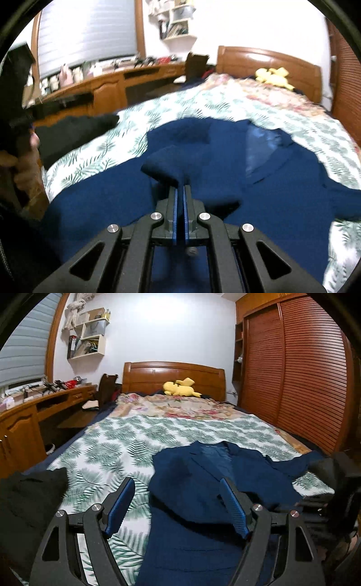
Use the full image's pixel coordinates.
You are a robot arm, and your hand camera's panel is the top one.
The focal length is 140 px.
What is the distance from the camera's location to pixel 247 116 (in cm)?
60.8

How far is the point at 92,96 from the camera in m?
0.925

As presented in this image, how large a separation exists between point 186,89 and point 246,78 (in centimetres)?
82.5

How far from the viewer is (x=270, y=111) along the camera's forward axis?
0.700m

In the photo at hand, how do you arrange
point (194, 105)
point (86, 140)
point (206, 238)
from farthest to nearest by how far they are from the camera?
point (194, 105) > point (86, 140) > point (206, 238)

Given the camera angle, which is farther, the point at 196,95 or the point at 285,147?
the point at 196,95

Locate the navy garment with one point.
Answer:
(164, 167)

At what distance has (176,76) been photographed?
1.722 meters

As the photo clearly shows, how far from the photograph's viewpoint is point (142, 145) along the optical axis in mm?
427

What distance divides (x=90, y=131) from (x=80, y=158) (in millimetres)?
147

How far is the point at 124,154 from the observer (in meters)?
0.387

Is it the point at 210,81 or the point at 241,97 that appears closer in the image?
the point at 241,97

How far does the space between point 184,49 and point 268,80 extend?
1368 millimetres

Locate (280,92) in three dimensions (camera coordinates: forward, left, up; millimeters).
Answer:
(1055, -1011, 622)

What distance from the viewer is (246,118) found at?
0.594 meters

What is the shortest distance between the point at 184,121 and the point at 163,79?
1.507 metres

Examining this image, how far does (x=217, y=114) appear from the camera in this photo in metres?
0.616

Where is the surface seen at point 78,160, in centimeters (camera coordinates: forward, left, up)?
(35.1, 32.2, -2.3)
